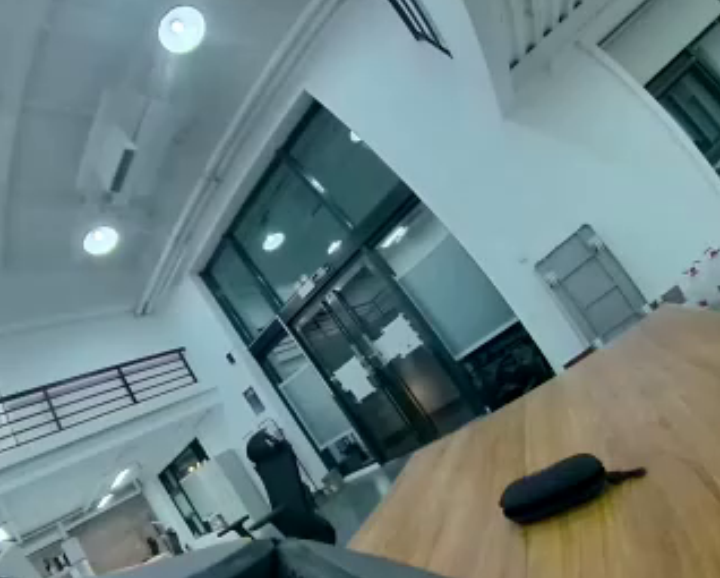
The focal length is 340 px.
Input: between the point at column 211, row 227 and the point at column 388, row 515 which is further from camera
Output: the point at column 211, row 227
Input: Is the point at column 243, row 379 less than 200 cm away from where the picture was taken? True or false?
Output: false
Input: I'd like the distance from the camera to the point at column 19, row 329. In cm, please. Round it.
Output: 319 cm
